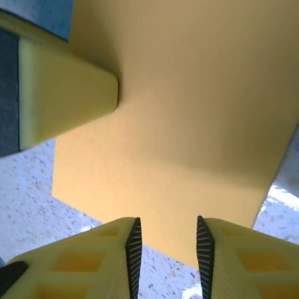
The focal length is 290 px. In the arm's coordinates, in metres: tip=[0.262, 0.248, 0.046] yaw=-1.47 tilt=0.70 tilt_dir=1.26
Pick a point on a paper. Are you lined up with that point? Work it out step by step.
Paper: at (208, 76)
Going straight down, the gripper lands at: (224, 190)
Error right in the image ≈ -0.007 m
Error up in the image ≈ 0.048 m
Image right, in the arm's axes = (cos(yaw), sin(yaw)) = (cos(-1.47), sin(-1.47)) = (0.101, -0.995)
Image up, in the arm's axes = (-sin(yaw), cos(yaw)) = (0.995, 0.101)
Move = error right * image right + error up * image up = -0.007 * (0.101, -0.995) + 0.048 * (0.995, 0.101) = (0.047, 0.012) m
Goal = tip + move = (0.262, 0.248) + (0.047, 0.012) = (0.309, 0.260) m
Length of the move = sqrt(0.047^2 + 0.012^2) = 0.049 m
Lined up (within 0.02 m)? 0.049 >= 0.02, so no
